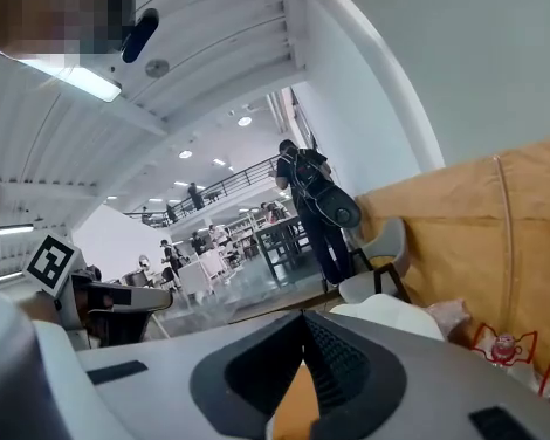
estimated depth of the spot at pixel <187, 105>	207.1 centimetres.
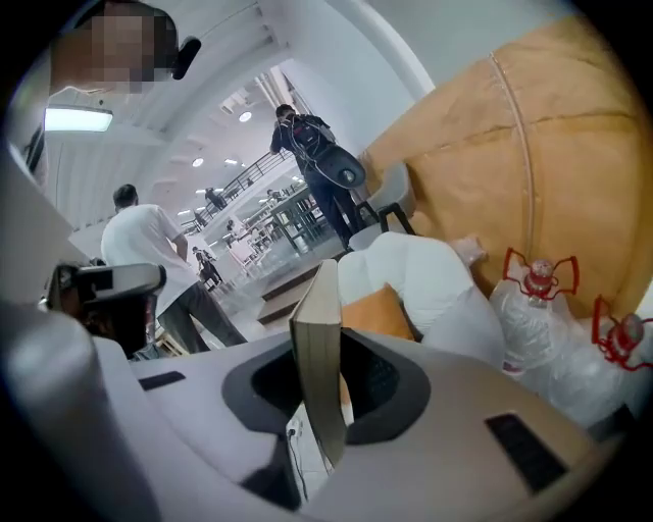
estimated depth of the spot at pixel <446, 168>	54.8 centimetres.
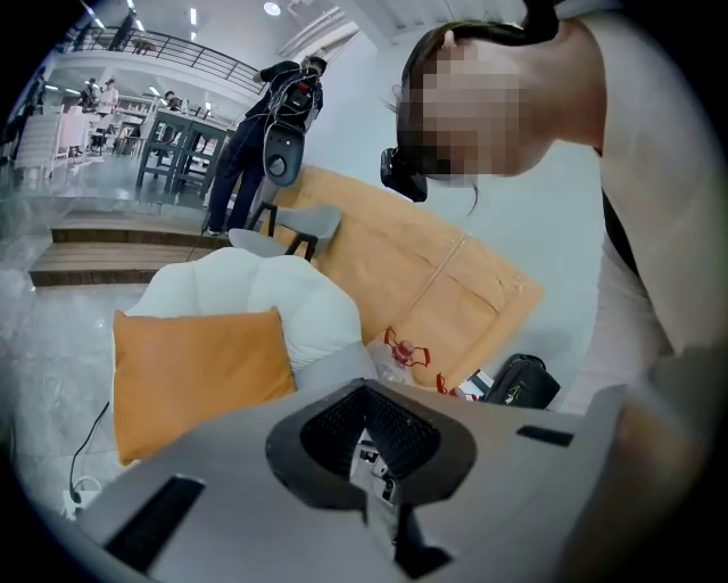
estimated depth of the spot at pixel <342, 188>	101.8 centimetres.
